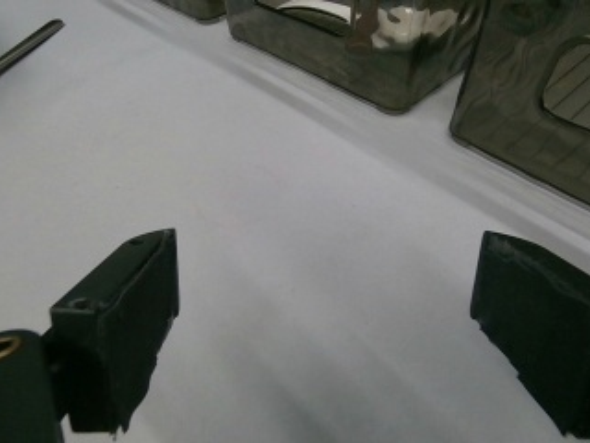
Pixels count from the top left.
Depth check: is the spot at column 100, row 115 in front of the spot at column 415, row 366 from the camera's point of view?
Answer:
no
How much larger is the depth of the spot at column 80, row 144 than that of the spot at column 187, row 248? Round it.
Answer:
By about 5 centimetres.
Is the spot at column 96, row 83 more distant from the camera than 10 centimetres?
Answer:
yes
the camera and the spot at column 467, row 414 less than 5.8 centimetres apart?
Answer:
no
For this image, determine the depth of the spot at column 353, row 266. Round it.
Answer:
I'd estimate 15 centimetres.
